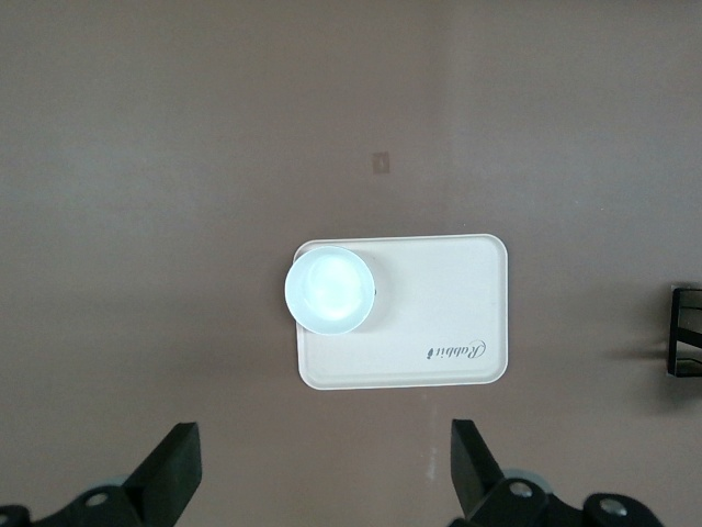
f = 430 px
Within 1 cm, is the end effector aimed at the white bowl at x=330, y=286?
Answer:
No.
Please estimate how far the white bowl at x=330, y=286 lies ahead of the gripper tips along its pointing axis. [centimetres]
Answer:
The white bowl at x=330, y=286 is 43.5 cm ahead.
